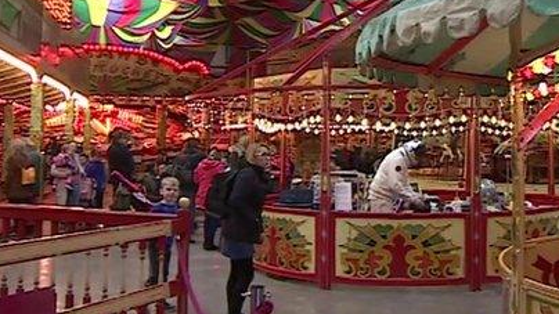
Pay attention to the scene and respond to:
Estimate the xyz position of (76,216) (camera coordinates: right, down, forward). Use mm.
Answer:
(-1488, 430, 6410)

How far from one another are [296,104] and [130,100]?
5.22m

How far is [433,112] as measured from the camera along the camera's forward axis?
43.9ft

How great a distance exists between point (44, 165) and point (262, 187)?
29.5 feet

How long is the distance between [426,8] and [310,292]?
197 inches

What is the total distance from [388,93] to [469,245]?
6.16m

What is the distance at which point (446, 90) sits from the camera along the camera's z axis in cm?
692

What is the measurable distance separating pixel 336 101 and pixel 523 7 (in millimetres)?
13864

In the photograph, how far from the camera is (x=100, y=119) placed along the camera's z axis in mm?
23946

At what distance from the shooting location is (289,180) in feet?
48.0

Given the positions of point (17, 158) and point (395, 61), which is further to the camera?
point (17, 158)

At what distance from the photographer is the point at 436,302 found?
321 inches

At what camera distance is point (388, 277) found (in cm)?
883

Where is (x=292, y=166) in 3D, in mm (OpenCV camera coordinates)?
(274, 181, 17081)

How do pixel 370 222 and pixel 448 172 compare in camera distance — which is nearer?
pixel 370 222

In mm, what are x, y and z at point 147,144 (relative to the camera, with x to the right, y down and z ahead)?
(-3788, -383, 24778)

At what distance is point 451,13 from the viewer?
3927 millimetres

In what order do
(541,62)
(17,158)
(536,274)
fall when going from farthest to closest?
(17,158), (536,274), (541,62)

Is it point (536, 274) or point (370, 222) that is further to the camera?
point (370, 222)

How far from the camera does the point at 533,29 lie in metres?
6.29

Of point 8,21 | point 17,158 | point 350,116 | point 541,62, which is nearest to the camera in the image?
point 541,62

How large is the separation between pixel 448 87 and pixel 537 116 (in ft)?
6.96

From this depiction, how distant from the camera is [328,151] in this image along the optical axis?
359 inches
